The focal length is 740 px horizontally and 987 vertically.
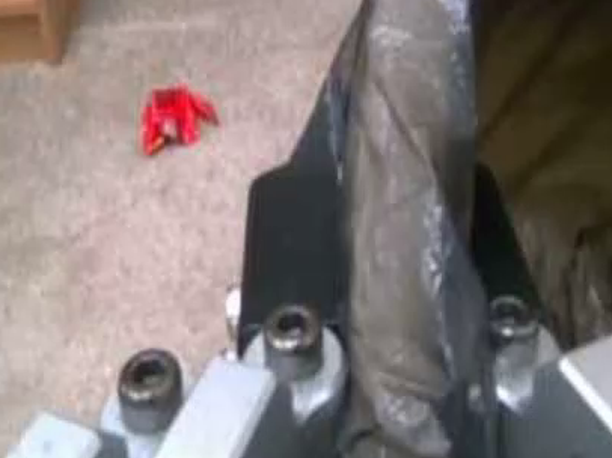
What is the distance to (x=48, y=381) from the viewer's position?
2.144ft

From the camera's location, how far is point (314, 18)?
974mm

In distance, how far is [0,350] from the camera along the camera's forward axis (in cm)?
67.6

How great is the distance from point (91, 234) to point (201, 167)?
12.8 cm

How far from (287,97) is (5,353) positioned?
376 mm

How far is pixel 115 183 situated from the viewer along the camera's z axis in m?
0.797

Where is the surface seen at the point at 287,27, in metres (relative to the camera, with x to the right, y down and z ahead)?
(-0.025, -0.199, 0.961)

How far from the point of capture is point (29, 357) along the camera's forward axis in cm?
67.0

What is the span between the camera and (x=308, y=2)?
0.995 meters

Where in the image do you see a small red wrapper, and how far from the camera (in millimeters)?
(177, 116), 831 millimeters

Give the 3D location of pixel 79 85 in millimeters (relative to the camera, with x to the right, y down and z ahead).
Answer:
(-278, -134, 902)

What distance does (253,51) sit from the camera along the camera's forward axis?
930mm

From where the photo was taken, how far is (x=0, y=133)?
33.55 inches
